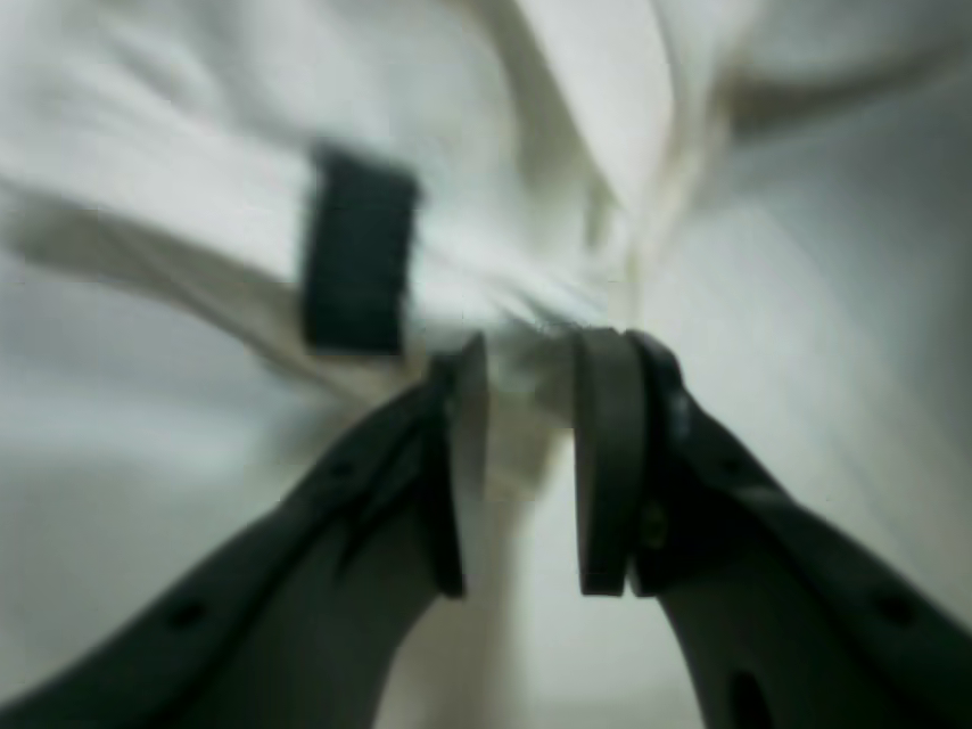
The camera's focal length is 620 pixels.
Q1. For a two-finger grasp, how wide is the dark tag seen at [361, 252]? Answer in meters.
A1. Approximately 0.021 m.

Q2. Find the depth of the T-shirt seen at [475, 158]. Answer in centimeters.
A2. The camera is 12.4 cm from the T-shirt seen at [475, 158].

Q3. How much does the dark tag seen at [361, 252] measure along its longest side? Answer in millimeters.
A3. I make the dark tag seen at [361, 252] about 39 mm.

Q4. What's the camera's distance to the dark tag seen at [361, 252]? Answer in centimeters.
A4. 12.1 cm from the camera.

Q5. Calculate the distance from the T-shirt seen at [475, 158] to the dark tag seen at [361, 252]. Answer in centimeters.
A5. About 2.9 cm, straight-line.

